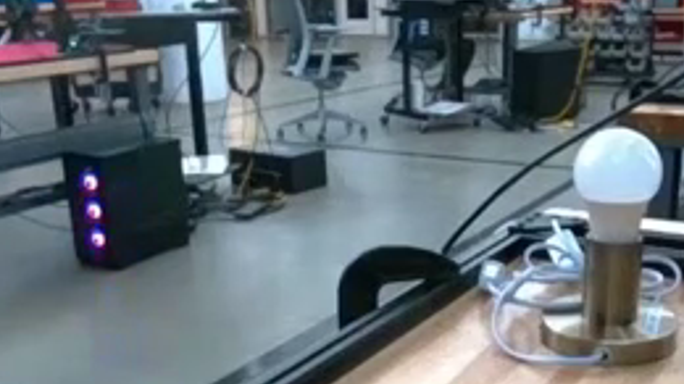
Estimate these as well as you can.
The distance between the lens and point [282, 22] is 200.5 inches.
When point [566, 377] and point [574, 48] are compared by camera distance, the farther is point [574, 48].
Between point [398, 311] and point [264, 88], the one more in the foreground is point [398, 311].
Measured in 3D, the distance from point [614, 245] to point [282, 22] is 183.0 inches.
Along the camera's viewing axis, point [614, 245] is 22.8 inches out.
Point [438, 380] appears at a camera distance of 22.0 inches.
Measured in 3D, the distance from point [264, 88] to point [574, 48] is 70.9 inches.
